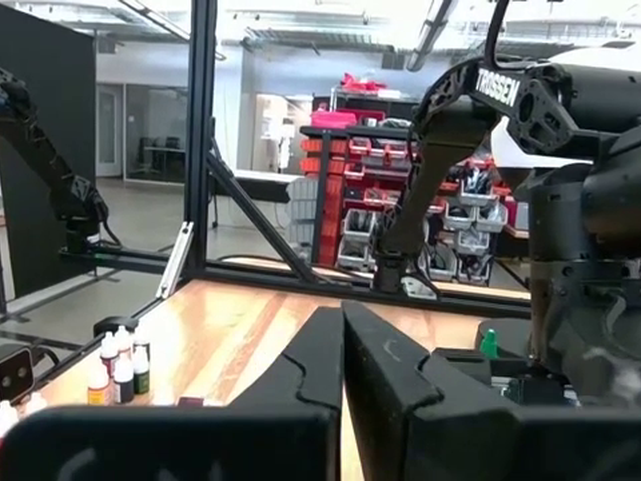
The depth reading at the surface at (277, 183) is 172 inches.
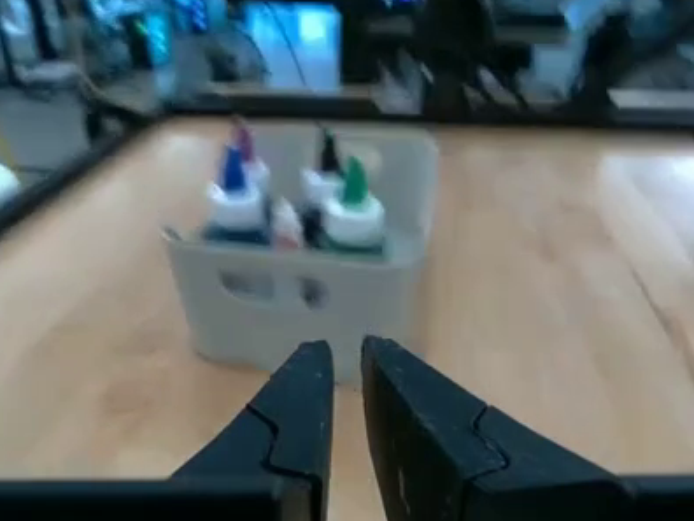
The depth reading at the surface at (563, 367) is 13 inches.
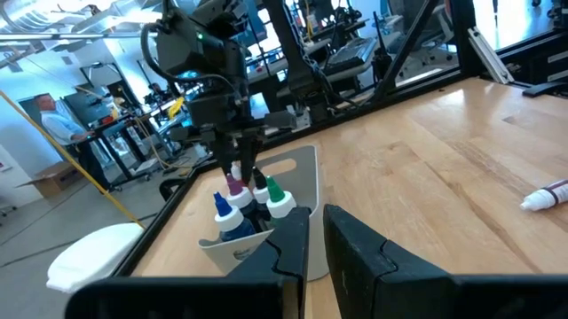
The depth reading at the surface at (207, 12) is 15 inches.
